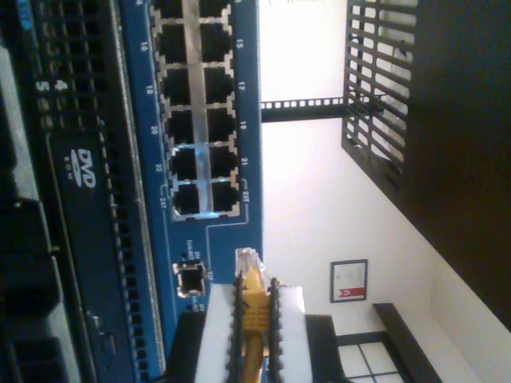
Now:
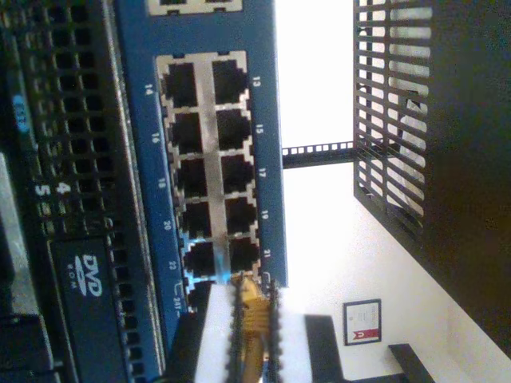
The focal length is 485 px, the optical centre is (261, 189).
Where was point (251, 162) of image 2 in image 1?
[231, 75]
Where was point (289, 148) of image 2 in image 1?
[281, 102]
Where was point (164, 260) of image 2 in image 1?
[151, 161]
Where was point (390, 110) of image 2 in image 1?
[378, 60]
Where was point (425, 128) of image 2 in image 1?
[409, 76]
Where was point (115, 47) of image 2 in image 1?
out of view
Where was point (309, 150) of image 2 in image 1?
[301, 104]
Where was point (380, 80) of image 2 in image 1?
[371, 30]
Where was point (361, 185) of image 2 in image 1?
[348, 136]
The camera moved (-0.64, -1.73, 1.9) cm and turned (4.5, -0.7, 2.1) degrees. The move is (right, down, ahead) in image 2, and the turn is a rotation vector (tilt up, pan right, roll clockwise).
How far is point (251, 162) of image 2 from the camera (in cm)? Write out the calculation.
Same point in image 1: (231, 75)
Lens distortion: small
With the camera's turn undone = (231, 75) rotated by (-4.5, 0.7, -2.1) degrees = (234, 116)
Parallax in y = 116 − 162 = -46 px
Pixels from centre = 116 − 189 = -73 px
Depth = (focal length × move down − pixels from centre × move ahead) / parallax = (485 × (-1.73) − (-73) × 1.9) / (-46) = (-839.05 − (-138.7)) / (-46) = -700.35 / (-46) = 15.2 cm
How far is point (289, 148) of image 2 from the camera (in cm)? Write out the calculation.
Same point in image 1: (281, 102)
Lens distortion: small
With the camera's turn undone = (281, 102) rotated by (-4.5, 0.7, -2.1) degrees = (284, 140)
Parallax in y = 140 − 148 = -8 px, too small to triangulate
Depth by eye ≈ 88.7 cm
